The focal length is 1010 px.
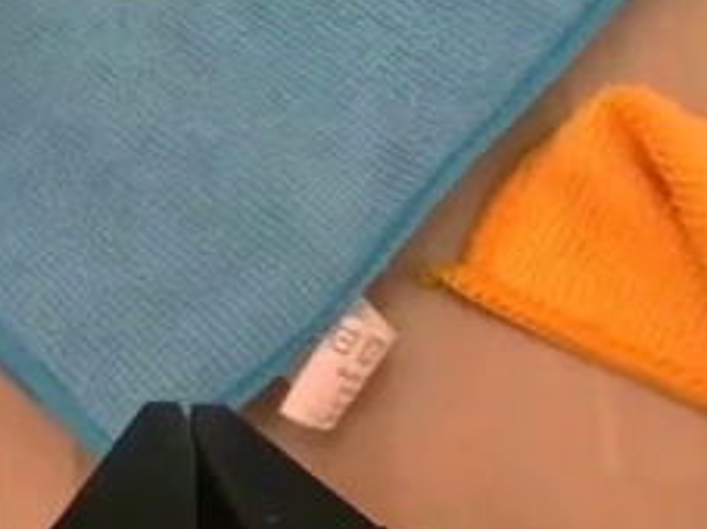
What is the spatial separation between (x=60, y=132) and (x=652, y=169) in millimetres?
117

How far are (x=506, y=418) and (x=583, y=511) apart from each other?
0.067 ft

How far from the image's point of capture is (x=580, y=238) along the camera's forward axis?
0.201 meters

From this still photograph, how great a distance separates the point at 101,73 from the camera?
220 millimetres

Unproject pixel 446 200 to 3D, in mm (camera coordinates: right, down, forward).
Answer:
(17, -13, 212)

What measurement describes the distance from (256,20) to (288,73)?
0.049 feet

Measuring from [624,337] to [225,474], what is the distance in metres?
0.124

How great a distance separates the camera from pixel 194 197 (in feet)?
0.693

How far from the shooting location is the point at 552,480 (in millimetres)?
195

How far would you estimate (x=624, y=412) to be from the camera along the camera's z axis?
0.198 m

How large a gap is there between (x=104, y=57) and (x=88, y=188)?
3.1 centimetres

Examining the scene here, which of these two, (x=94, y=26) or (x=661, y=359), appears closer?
(x=661, y=359)

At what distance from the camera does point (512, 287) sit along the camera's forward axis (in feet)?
0.656

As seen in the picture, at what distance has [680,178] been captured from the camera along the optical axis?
19.3cm

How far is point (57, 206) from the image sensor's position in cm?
21.1

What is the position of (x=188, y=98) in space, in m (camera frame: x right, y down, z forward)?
(-0.036, -0.036, 0.218)

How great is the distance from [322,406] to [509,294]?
40 mm

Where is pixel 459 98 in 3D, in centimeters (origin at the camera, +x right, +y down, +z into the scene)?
(2.0, -3.4, 21.7)

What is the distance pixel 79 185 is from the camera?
212 mm
